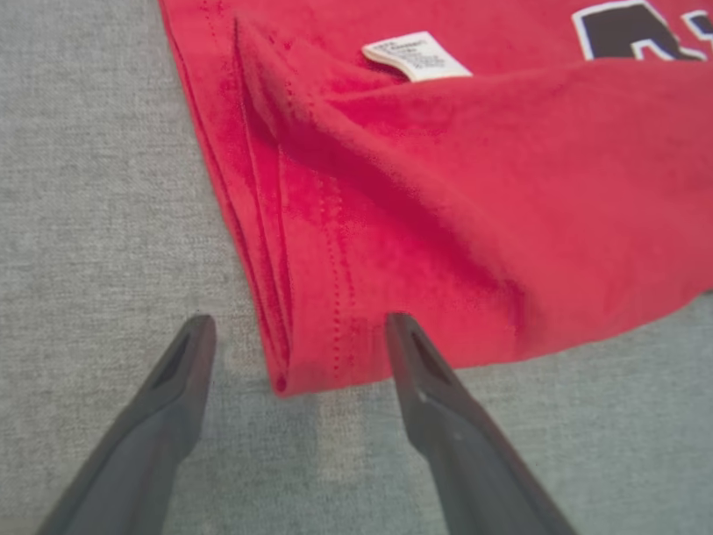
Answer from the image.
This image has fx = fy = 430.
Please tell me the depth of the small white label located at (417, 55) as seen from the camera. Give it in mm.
It's 145 millimeters away.

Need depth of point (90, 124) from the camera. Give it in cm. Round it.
Roughly 12 centimeters from the viewpoint.

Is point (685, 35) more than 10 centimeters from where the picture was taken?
Yes.

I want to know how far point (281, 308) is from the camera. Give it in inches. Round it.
Maybe 5 inches.

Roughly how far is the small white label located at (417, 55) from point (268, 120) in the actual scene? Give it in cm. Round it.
My estimate is 6 centimeters.

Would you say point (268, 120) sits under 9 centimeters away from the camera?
No.

